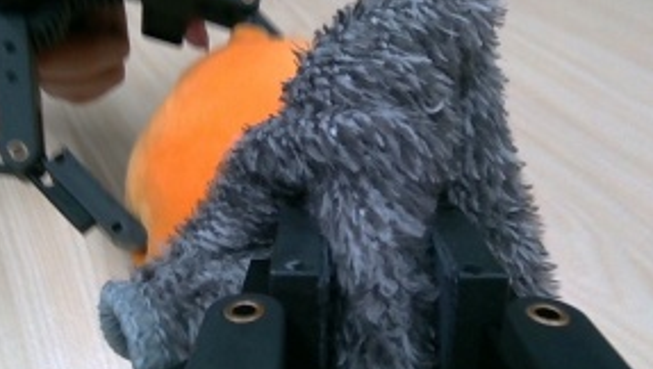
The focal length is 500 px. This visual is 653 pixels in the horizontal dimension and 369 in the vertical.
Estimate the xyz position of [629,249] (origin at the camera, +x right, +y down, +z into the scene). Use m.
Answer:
(0.137, 0.030, 0.225)

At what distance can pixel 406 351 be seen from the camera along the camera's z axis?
0.07m

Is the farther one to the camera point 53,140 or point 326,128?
point 53,140

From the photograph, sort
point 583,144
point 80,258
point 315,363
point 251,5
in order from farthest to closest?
point 583,144 > point 80,258 > point 251,5 > point 315,363

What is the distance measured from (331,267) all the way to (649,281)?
0.20 metres

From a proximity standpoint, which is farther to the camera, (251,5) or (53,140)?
(53,140)

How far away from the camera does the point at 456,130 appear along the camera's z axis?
88 millimetres

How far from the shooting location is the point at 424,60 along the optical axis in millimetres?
85

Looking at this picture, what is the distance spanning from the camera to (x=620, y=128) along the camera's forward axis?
0.28 metres

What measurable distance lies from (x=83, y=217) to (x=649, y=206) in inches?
9.85

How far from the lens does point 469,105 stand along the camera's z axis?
3.55 inches

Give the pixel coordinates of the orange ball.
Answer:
(199,117)

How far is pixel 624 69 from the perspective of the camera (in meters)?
0.32

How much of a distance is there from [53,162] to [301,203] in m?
0.10

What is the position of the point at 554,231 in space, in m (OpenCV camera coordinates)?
(0.107, 0.022, 0.234)

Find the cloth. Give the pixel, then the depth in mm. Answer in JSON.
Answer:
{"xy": [399, 117], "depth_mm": 82}

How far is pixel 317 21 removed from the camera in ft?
1.24

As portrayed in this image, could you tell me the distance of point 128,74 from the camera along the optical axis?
0.33 m
